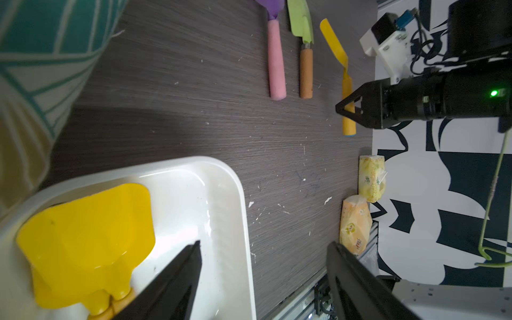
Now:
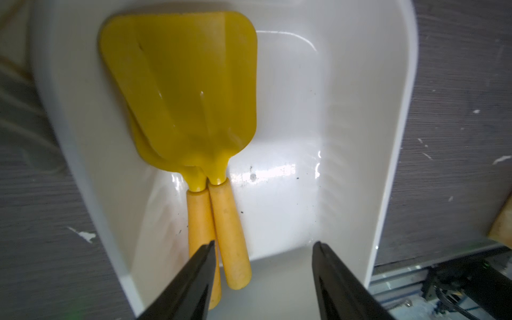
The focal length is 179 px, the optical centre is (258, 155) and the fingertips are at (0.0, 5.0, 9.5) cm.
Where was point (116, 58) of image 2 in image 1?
[32, 239]
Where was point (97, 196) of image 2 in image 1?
out of view
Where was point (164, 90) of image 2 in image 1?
[72, 243]
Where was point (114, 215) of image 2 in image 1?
out of view
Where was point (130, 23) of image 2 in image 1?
[48, 212]
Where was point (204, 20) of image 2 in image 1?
[109, 193]
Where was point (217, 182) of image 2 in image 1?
[121, 296]
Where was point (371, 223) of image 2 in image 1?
[246, 282]
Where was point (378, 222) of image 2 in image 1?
[249, 280]
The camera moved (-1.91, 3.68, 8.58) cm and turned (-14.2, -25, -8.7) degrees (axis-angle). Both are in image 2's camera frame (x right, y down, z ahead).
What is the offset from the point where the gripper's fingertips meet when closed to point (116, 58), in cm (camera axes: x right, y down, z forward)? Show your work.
Same point in image 1: (32, 239)
Lens distortion: small, but non-square pixels can throw off triangulation
Depth ~ 7.9 cm
Right of the camera ~ -6.3 cm
Down from the camera ~ -4.0 cm
Offset = (right, down, depth) - fingertips = (-6.3, -4.0, 7.9) - (0.0, 5.0, 9.5) = (-6.3, -9.0, -1.6) cm
Would the fingertips close on that exact spot? no
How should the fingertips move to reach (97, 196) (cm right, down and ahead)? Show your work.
Same point in image 1: out of view, so can't triangulate
Depth ~ 7.6 cm
Right of the camera ~ -6.9 cm
Down from the camera ~ 1.6 cm
Offset = (right, down, depth) - fingertips = (-6.9, 1.6, 7.6) - (0.0, 5.0, 9.5) = (-6.9, -3.4, -1.9) cm
Would the fingertips close on that exact spot? no
